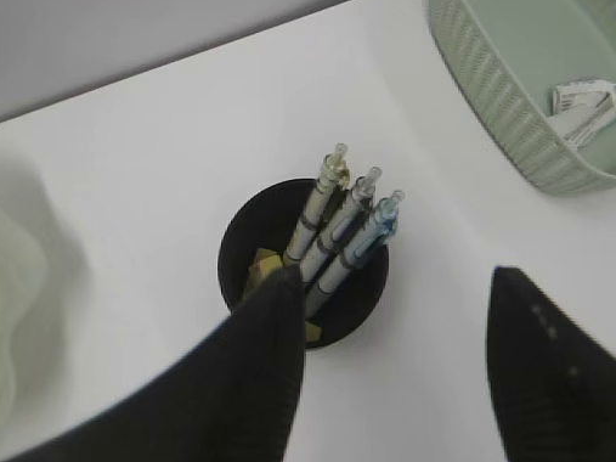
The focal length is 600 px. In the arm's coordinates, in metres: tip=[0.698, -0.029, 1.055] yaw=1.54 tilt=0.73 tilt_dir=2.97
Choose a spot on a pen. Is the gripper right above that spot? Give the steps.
Pen: at (378, 229)
Where the gripper would land: (332, 357)
Offset right in the picture ≈ 0.014 m
Offset up in the picture ≈ 0.056 m
Picture right, in the arm's axes = (cos(yaw), sin(yaw)) = (cos(1.54), sin(1.54)) = (0.031, 1.000)
Picture up, in the arm's axes = (-sin(yaw), cos(yaw)) = (-1.000, 0.031)
Move = offset right × picture right + offset up × picture up = 0.014 × (0.031, 1.000) + 0.056 × (-1.000, 0.031) = (-0.056, 0.016) m
New position = tip + move = (0.698, -0.029) + (-0.056, 0.016) = (0.642, -0.013) m
Length of the move = √((-0.056)² + 0.016²) = 0.058 m
Lined up (within 0.02 m)? 0.058 ≥ 0.02, so no
